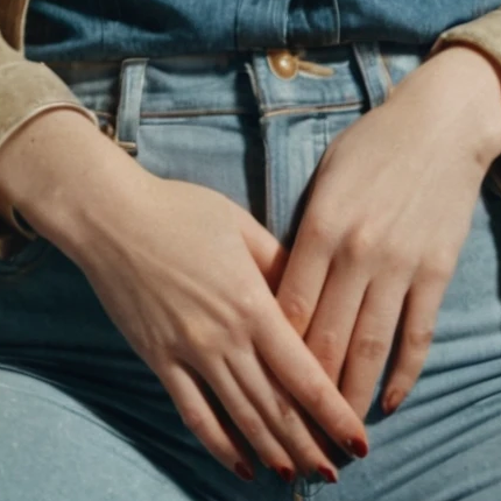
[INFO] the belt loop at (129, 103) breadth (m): 0.012
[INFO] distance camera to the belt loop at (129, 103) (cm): 126.3
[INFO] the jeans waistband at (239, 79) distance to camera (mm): 1259
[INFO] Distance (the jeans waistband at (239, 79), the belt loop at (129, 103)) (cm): 6.2
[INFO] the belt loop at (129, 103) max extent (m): 0.053
